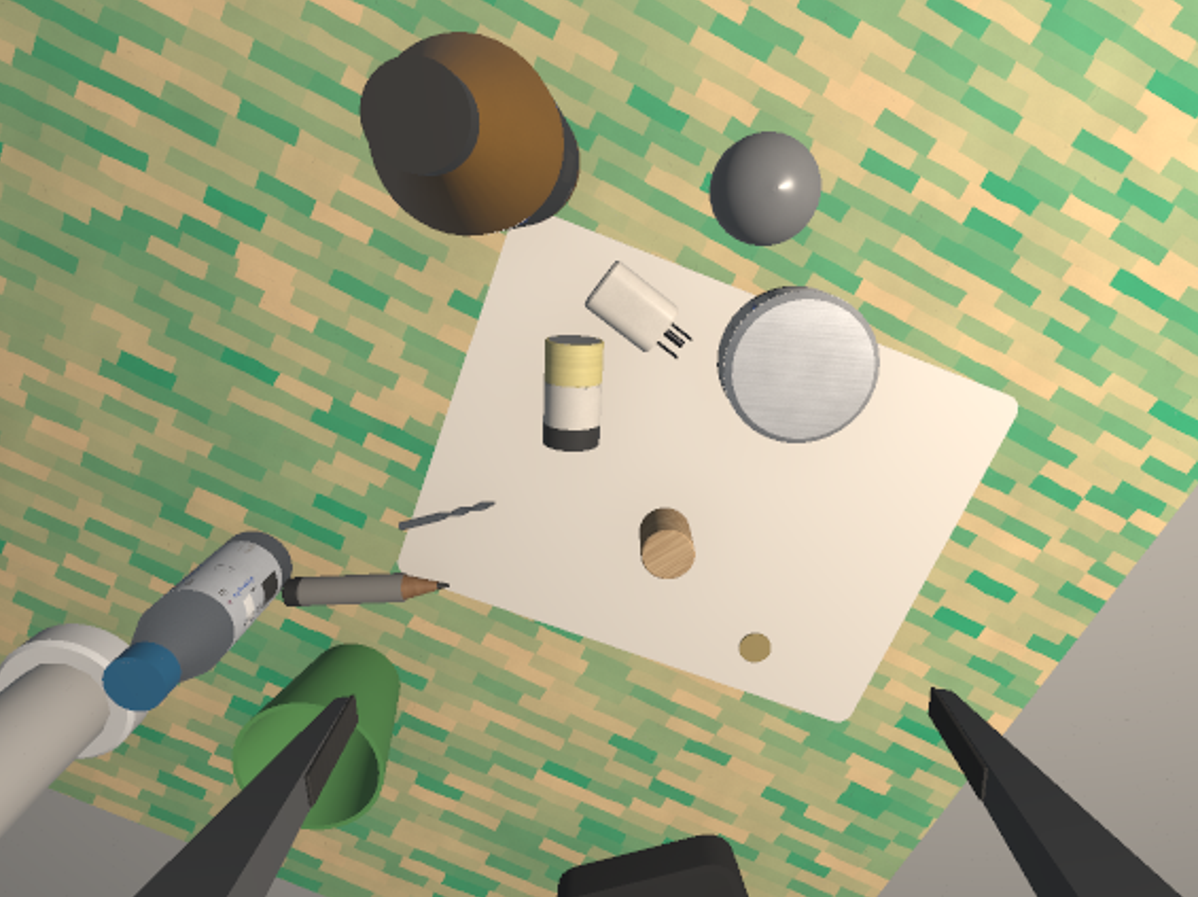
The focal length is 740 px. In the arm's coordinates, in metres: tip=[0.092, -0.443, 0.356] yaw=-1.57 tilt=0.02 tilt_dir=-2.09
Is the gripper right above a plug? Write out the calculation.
Plug: at (635, 308)
Spot straight below the gripper: (624, 365)
Error right in the image ≈ 0.006 m
Error up in the image ≈ 0.037 m
Image right, in the arm's axes = (cos(yaw), sin(yaw)) = (cos(-1.57), sin(-1.57)) = (0.001, -1.000)
Image up, in the arm's axes = (-sin(yaw), cos(yaw)) = (1.000, 0.001)
Move = error right × image right + error up × image up = 0.006 × (0.001, -1.000) + 0.037 × (1.000, 0.001) = (0.037, -0.006) m
New position = tip + move = (0.092, -0.443) + (0.037, -0.006) = (0.129, -0.449) m
Length of the move = √(0.037² + (-0.006)²) = 0.037 m
Lined up (within 0.02 m)? 0.037 ≥ 0.02, so no
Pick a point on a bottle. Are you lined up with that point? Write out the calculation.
Bottle: at (444, 130)
Spot straight below the gripper: (624, 365)
Error right in the image ≈ -0.048 m
Error up in the image ≈ 0.111 m
Image right, in the arm's axes = (cos(yaw), sin(yaw)) = (cos(-1.57), sin(-1.57)) = (0.001, -1.000)
Image up, in the arm's axes = (-sin(yaw), cos(yaw)) = (1.000, 0.001)
Move = error right × image right + error up × image up = -0.048 × (0.001, -1.000) + 0.111 × (1.000, 0.001) = (0.111, 0.048) m
New position = tip + move = (0.092, -0.443) + (0.111, 0.048) = (0.203, -0.395) m
Length of the move = √(0.111² + 0.048²) = 0.121 m
Lined up (within 0.02 m)? 0.121 ≥ 0.02, so no
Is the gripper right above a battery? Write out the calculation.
Battery: at (573, 393)
Spot straight below the gripper: (624, 365)
Error right in the image ≈ -0.029 m
Error up in the image ≈ -0.008 m
Image right, in the arm's axes = (cos(yaw), sin(yaw)) = (cos(-1.57), sin(-1.57)) = (0.001, -1.000)
Image up, in the arm's axes = (-sin(yaw), cos(yaw)) = (1.000, 0.001)
Move = error right × image right + error up × image up = -0.029 × (0.001, -1.000) + (-0.008) × (1.000, 0.001) = (-0.008, 0.029) m
New position = tip + move = (0.092, -0.443) + (-0.008, 0.029) = (0.084, -0.414) m
Length of the move = √((-0.008)² + 0.029²) = 0.030 m
Lined up (within 0.02 m)? 0.030 ≥ 0.02, so no
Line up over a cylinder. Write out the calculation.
Cylinder: at (666, 543)
Spot straight below the gripper: (624, 365)
Error right in the image ≈ 0.021 m
Error up in the image ≈ -0.099 m
Image right, in the arm's axes = (cos(yaw), sin(yaw)) = (cos(-1.57), sin(-1.57)) = (0.001, -1.000)
Image up, in the arm's axes = (-sin(yaw), cos(yaw)) = (1.000, 0.001)
Move = error right × image right + error up × image up = 0.021 × (0.001, -1.000) + (-0.099) × (1.000, 0.001) = (-0.099, -0.021) m
New position = tip + move = (0.092, -0.443) + (-0.099, -0.021) = (-0.007, -0.464) m
Length of the move = √((-0.099)² + (-0.021)²) = 0.101 m
Lined up before moving (within 0.02 m)? 0.101 ≥ 0.02, so no
